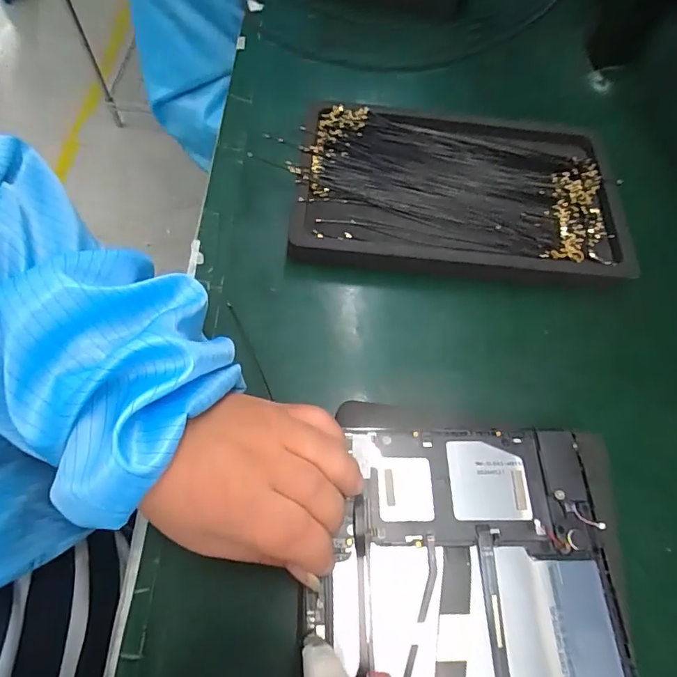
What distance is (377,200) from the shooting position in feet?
1.168

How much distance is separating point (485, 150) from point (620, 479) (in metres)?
0.267

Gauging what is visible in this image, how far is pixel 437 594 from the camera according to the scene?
22.4cm

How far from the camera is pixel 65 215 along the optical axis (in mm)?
245

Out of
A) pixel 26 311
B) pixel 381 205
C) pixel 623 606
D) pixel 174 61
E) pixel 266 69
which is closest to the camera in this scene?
pixel 26 311

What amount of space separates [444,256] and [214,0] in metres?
0.547

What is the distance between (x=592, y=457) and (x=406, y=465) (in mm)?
104

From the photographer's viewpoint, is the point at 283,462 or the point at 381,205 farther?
the point at 381,205

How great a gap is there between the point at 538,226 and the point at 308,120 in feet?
0.653

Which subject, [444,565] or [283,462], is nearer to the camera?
[283,462]

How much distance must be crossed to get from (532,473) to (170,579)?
0.202 meters

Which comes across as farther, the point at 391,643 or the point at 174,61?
the point at 174,61

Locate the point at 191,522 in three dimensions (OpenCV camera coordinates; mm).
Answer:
(-63, 78, 200)

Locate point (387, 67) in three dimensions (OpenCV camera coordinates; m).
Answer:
(0.042, -0.233, 0.401)

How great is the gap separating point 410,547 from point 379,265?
0.593 feet

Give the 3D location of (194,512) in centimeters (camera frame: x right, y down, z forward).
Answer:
(-6.1, 7.4, 19.8)

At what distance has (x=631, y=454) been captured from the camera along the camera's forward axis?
287 mm

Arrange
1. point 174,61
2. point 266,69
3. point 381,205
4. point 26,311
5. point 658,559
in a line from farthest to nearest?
point 174,61
point 266,69
point 381,205
point 658,559
point 26,311

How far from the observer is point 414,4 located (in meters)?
0.483

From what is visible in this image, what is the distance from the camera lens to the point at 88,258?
22.0cm

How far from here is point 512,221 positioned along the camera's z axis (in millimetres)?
352

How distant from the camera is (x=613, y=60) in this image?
450 mm

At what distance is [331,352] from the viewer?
310mm
